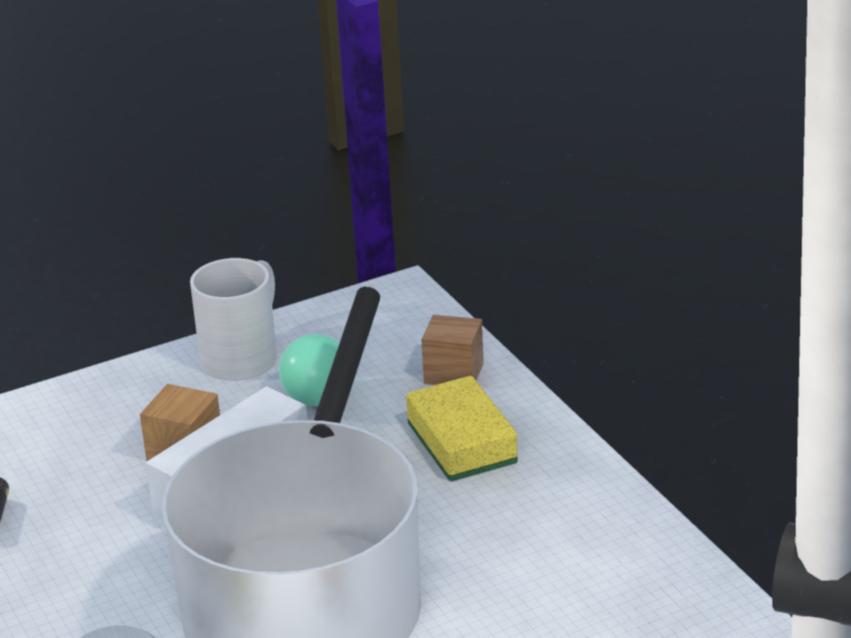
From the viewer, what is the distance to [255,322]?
6.531ft

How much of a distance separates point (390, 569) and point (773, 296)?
2.001 meters

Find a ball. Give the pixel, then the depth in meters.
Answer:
(308, 367), 1.931 meters

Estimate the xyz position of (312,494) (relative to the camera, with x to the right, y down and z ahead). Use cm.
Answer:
(-9.5, 14.7, 178.6)

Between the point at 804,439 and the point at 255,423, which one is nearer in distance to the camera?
the point at 804,439

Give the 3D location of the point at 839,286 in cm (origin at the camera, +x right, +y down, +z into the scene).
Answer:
(24.6, -1.9, 126.9)

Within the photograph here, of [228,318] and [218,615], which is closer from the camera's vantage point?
[218,615]

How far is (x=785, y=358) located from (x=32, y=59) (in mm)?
1864

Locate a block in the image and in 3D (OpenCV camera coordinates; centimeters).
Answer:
[175,416], at (-21.9, 8.6, 187.9)

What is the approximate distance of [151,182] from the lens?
397.1cm

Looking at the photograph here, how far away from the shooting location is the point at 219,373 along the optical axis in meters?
2.015

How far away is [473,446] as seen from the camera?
185.3cm

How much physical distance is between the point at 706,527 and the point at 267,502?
4.412 ft

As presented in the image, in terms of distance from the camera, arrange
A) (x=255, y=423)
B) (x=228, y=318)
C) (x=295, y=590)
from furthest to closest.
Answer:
(x=228, y=318), (x=255, y=423), (x=295, y=590)

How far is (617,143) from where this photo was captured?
400.9 cm

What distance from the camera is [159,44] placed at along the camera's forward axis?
448.8 cm

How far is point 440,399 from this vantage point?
1.913 meters

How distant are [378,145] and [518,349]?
415 mm

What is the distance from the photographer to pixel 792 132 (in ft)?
13.169
